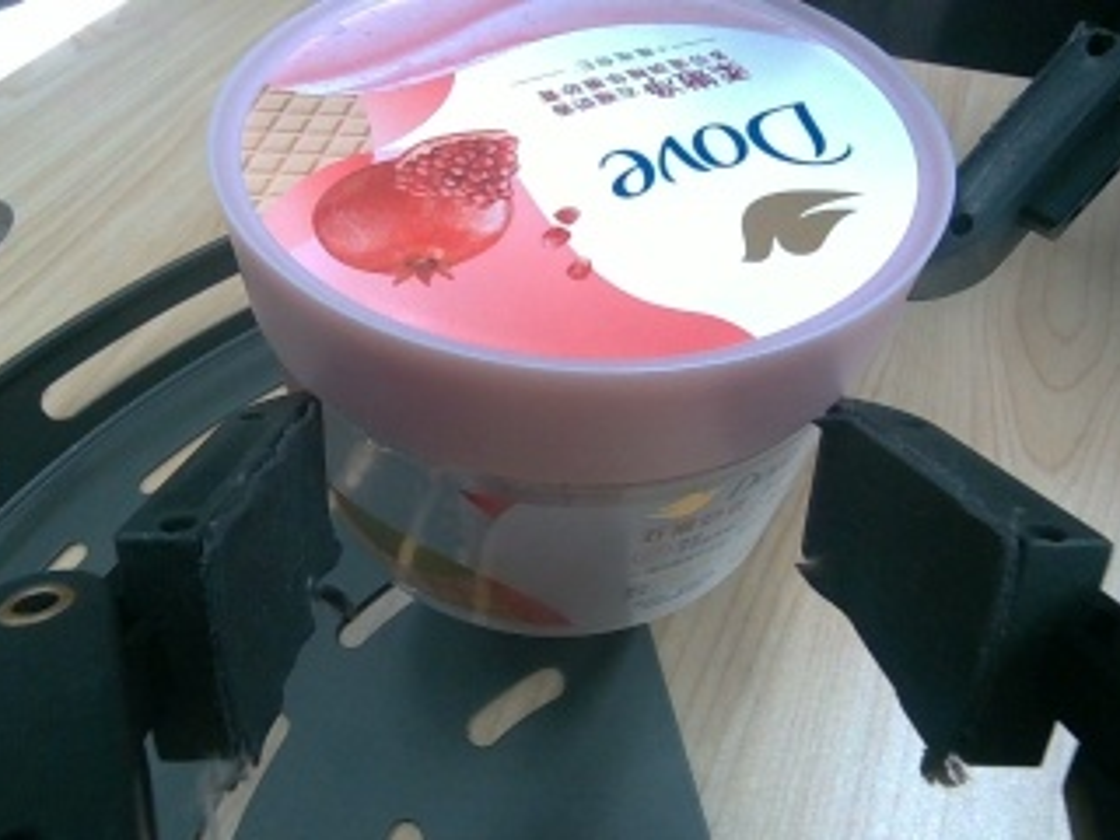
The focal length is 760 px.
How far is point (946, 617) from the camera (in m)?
0.068
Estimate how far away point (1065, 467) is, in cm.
20.2
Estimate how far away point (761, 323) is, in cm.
7.0
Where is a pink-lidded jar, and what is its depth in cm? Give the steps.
Location: (586, 204)
Endpoints: (260, 316), (894, 316)
Size in pixels = 894 − 260 = 634 px
True size ≈ 6.7 cm
Depth = focal length × true size ÷ size in pixels = 760 × 6.7 ÷ 634 = 8.0 cm
